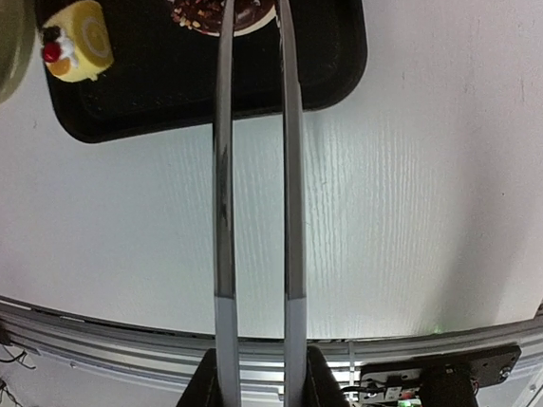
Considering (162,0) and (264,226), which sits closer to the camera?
(162,0)

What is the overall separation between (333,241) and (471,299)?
0.16 m

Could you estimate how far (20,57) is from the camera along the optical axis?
0.700 feet

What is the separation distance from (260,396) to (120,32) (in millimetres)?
415

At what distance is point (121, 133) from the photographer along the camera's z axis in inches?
8.84

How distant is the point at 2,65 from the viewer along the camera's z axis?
0.23 meters

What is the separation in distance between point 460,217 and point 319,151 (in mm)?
133

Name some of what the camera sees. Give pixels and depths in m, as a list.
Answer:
- chocolate donut (195, 9): 0.125 m

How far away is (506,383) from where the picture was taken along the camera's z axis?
1.030ft

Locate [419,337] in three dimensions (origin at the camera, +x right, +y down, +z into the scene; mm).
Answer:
(158, 144, 306)

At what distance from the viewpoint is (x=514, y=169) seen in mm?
217

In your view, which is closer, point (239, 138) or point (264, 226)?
point (239, 138)

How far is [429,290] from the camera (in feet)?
0.91

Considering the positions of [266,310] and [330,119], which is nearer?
[330,119]

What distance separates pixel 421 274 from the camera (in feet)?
0.89

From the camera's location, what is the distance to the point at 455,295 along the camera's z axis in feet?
0.91

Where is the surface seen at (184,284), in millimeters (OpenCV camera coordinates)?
(-86, 80, 309)

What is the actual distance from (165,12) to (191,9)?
101 millimetres
